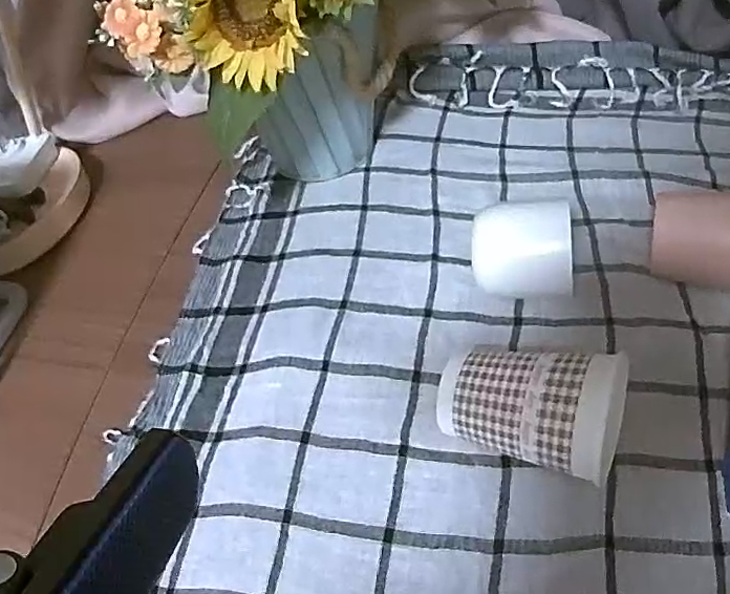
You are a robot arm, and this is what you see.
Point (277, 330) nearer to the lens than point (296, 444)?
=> Nope.
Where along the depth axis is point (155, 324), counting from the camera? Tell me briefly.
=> It's 487 millimetres away.
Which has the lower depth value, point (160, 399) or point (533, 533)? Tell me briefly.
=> Point (533, 533) is closer to the camera.
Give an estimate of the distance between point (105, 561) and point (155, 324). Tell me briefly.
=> It comes to 426 millimetres.
